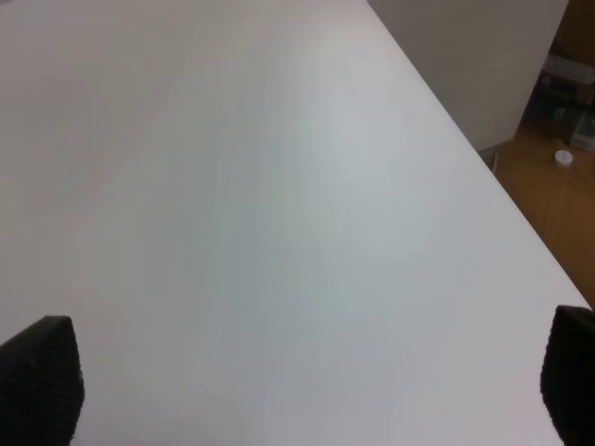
depth gap pixel (513, 173) vs pixel (484, 392): 119.6 cm
depth gap pixel (197, 251) vs pixel (468, 396): 6.0 cm
depth gap pixel (171, 84) vs pixel (110, 349): 15.3 cm
range to pixel (69, 337): 11.5 cm
pixel (484, 392) → pixel (197, 251) length: 20.7 cm
